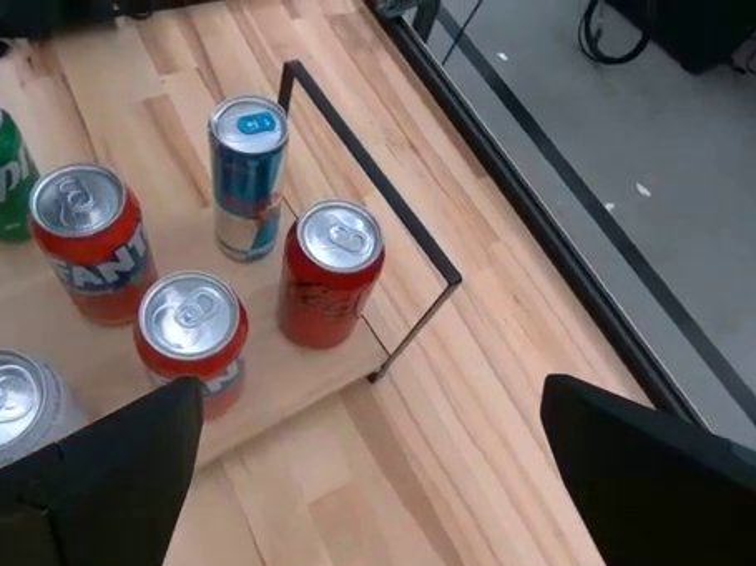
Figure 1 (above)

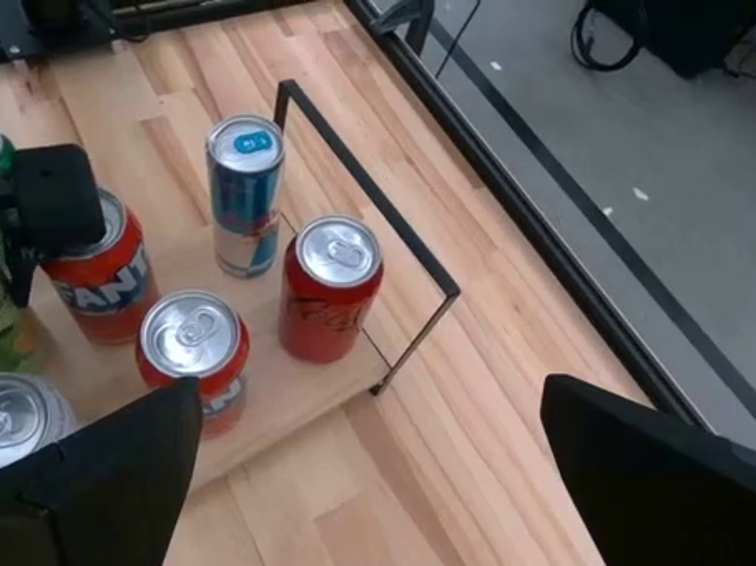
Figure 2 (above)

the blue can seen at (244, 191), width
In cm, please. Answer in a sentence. The width across the blue can seen at (244, 191) works out to 4.6 centimetres.
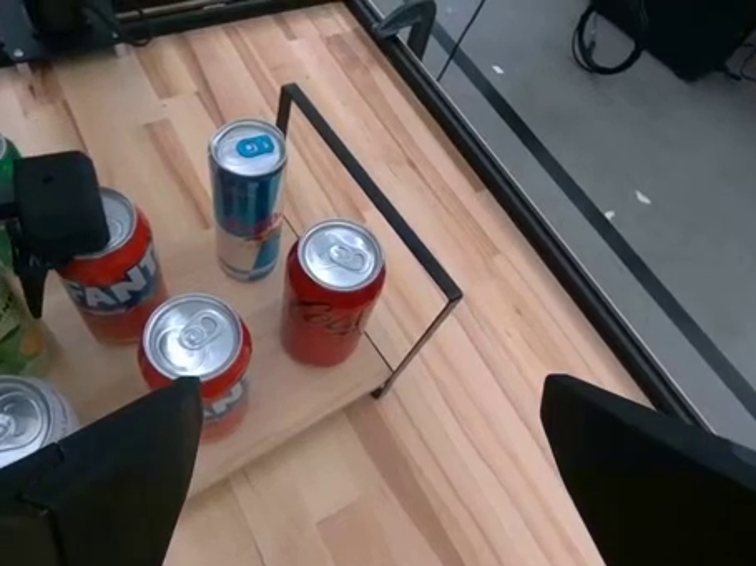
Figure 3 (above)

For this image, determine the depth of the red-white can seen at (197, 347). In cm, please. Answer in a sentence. The red-white can seen at (197, 347) has a depth from the camera of 30.1 centimetres.
